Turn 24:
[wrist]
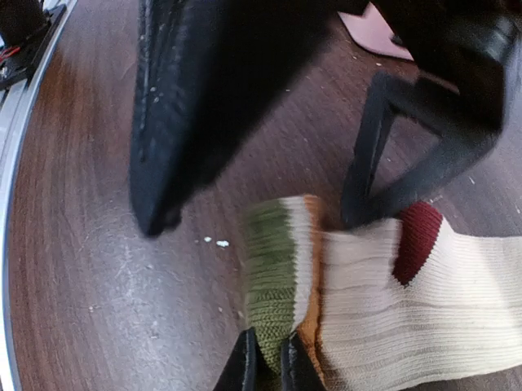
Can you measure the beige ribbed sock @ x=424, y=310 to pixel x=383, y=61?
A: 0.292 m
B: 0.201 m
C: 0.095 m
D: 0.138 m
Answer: B: 0.201 m
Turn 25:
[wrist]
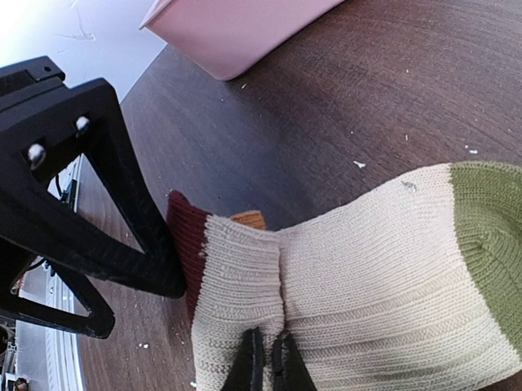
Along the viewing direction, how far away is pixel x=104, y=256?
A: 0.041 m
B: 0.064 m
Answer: B: 0.064 m
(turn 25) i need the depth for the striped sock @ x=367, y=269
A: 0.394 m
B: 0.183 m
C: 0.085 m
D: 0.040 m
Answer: C: 0.085 m
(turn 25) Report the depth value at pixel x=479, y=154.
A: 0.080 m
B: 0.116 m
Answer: A: 0.080 m
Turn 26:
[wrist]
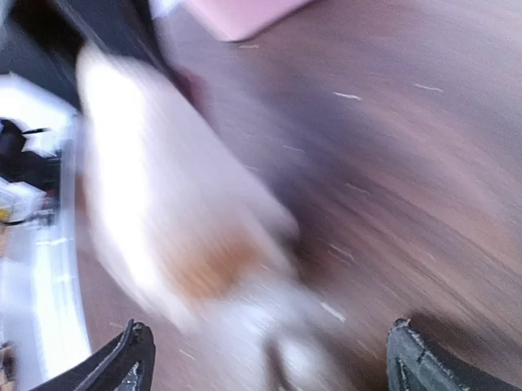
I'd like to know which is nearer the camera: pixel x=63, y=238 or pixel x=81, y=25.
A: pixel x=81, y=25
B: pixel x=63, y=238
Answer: A: pixel x=81, y=25
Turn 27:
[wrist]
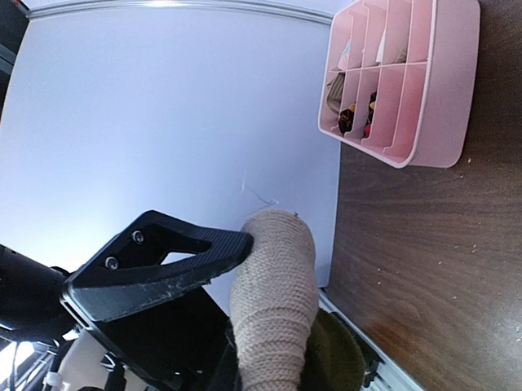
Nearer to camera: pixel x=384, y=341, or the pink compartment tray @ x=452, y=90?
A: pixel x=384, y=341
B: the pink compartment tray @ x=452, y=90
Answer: B: the pink compartment tray @ x=452, y=90
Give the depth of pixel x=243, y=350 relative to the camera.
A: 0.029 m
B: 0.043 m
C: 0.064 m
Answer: C: 0.064 m
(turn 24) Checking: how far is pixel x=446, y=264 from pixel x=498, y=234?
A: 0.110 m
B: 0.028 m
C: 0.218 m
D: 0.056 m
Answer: D: 0.056 m
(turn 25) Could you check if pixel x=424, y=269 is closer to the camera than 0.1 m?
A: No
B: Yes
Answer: B: Yes
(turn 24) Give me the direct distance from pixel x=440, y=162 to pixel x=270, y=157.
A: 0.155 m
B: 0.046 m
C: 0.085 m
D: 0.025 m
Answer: C: 0.085 m
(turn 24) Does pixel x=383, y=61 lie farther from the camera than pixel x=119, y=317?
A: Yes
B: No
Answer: A: Yes
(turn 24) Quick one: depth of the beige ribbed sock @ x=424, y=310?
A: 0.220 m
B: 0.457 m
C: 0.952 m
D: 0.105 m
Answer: D: 0.105 m
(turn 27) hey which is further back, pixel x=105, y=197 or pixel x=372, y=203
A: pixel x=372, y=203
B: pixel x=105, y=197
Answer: B: pixel x=105, y=197
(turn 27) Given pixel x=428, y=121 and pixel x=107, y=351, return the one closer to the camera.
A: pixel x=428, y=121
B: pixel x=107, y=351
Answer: B: pixel x=107, y=351
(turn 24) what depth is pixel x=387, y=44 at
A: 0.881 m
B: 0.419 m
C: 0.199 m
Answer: C: 0.199 m
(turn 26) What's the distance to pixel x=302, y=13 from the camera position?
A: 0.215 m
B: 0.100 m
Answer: A: 0.215 m
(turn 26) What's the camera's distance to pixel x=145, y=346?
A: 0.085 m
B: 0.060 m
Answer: A: 0.085 m
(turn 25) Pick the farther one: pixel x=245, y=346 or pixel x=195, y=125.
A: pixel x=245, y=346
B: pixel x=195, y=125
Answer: B: pixel x=195, y=125
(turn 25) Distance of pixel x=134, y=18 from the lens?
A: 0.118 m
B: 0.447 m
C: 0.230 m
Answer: B: 0.447 m
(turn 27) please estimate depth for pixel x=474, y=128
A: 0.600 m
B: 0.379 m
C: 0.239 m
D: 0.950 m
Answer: C: 0.239 m
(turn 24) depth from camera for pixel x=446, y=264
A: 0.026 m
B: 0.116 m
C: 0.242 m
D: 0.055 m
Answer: B: 0.116 m
